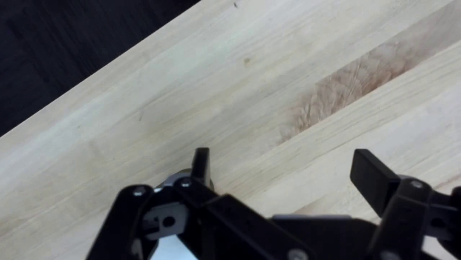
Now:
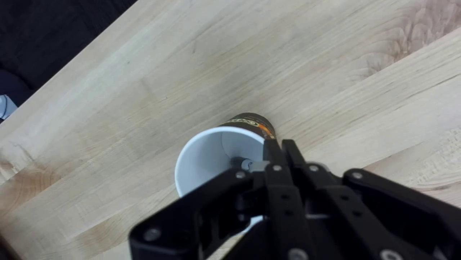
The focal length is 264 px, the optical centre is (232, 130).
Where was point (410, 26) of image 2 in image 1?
[308, 106]
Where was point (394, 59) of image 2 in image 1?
[300, 130]
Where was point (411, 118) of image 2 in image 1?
[317, 175]
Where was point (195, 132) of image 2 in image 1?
hidden
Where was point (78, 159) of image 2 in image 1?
[18, 218]
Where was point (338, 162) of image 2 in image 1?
[266, 211]
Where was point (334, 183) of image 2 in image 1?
on the gripper
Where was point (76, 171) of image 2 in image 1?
[13, 231]
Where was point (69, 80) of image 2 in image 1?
[16, 141]
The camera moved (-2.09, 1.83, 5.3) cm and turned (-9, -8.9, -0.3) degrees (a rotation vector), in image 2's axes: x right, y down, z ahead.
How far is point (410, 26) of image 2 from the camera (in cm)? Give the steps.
Match in image 1: (308, 106)
Lens distortion: small
Corrected for the turn = (308, 106) rotated by (9, 8.9, 0.3) degrees = (358, 61)
Parallax in x = 358 - 410 = -52 px
Pixels from centre = 358 - 232 = 126 px
Depth = (focal length * move right - pixels from centre * move ahead) / parallax = (264 * (-2.09) - 126 * 5.3) / (-52) = (-551.76 - 667.8) / (-52) = -1219.56 / (-52) = 23.5 cm
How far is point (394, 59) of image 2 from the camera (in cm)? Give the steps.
Match in image 1: (300, 130)
Lens distortion: small
Corrected for the turn = (300, 130) rotated by (9, 8.9, 0.3) degrees = (347, 87)
Parallax in x = 347 - 394 = -47 px
Pixels from centre = 347 - 232 = 115 px
Depth = (focal length * move right - pixels from centre * move ahead) / parallax = (264 * (-2.09) - 115 * 5.3) / (-47) = (-551.76 - 609.5) / (-47) = -1161.26 / (-47) = 24.7 cm
